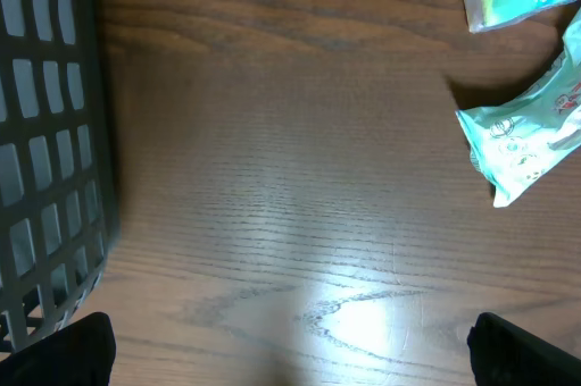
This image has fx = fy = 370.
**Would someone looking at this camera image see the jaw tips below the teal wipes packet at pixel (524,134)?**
Yes

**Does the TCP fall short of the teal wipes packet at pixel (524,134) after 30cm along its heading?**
No

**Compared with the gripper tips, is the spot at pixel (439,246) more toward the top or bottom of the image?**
Top

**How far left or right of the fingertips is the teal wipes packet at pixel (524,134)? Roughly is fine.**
14cm right

